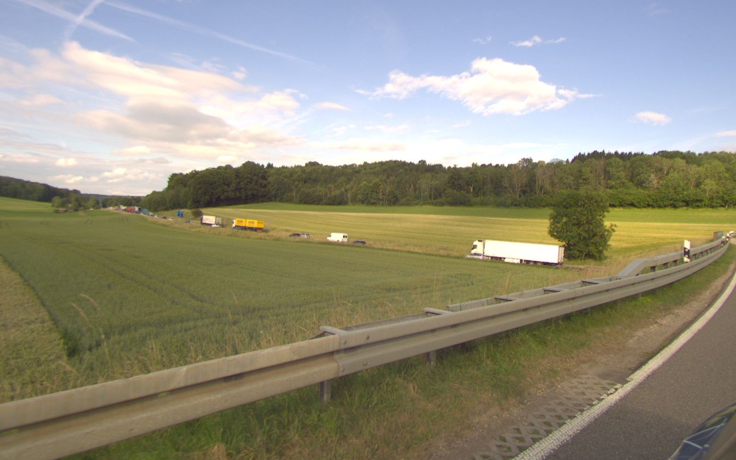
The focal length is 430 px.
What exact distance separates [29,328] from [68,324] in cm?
171

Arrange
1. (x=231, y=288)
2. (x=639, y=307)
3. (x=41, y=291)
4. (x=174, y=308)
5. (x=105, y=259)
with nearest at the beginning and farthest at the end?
(x=639, y=307) < (x=174, y=308) < (x=41, y=291) < (x=231, y=288) < (x=105, y=259)

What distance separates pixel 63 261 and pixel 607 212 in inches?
3308

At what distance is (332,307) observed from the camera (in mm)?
30358

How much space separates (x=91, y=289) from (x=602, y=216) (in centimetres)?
8092

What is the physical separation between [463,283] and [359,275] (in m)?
11.6

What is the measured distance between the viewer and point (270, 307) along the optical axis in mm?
28881

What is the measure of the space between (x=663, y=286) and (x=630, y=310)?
3.07m

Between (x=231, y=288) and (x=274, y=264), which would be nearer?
(x=231, y=288)

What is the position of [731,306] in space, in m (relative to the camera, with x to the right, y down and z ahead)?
(7.25, 1.46, 8.89)

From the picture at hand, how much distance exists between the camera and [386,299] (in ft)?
108

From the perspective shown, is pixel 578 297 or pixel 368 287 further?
pixel 368 287

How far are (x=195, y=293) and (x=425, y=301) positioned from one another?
57.7ft

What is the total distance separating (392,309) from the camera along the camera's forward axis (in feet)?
98.3

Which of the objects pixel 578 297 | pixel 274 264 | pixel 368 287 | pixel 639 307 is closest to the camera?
pixel 578 297

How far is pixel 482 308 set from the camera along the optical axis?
3325cm

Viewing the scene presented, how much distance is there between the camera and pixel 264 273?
151ft

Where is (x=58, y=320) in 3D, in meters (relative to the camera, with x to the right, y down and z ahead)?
(-17.33, 4.90, 23.47)

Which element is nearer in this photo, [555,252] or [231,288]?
[231,288]

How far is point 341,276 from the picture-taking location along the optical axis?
158 feet

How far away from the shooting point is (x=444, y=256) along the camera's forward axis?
78496mm

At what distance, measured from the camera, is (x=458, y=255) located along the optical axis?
254 ft

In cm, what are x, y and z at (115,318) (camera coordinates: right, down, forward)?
(-1363, 458, 2269)
